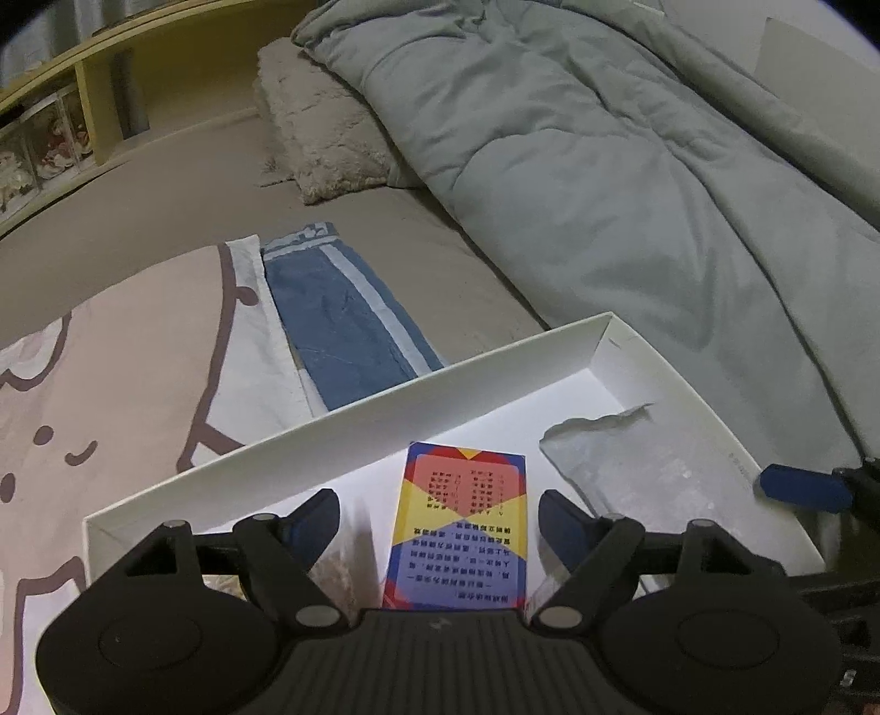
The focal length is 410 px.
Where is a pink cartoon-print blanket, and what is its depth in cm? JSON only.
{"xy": [169, 370], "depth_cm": 23.1}
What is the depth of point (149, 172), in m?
0.480
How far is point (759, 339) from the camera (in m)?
0.189
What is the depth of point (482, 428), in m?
0.233
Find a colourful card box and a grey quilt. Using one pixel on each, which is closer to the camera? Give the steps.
Colourful card box: at (460, 527), depth ≈ 17.4 cm
Grey quilt: at (619, 167), depth ≈ 26.4 cm
Compare the depths: 17.4 < 26.4
Closer to the camera: colourful card box
